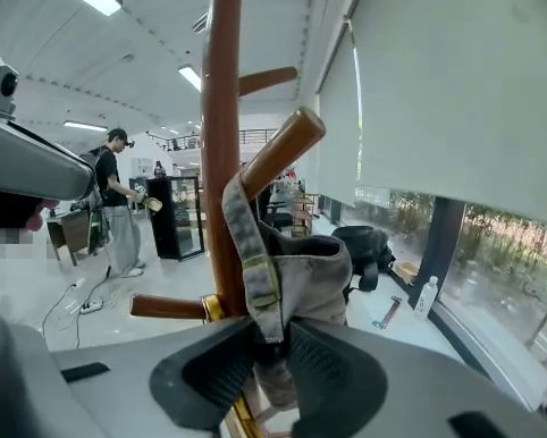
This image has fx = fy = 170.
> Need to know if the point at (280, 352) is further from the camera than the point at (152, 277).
No.
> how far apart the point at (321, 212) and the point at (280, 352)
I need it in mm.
3034
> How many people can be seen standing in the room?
One person can be seen standing in the room.
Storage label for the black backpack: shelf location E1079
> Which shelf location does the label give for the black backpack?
Shelf location E1079
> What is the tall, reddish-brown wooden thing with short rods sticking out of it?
A wooden coat rack
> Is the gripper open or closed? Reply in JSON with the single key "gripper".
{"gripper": "closed"}
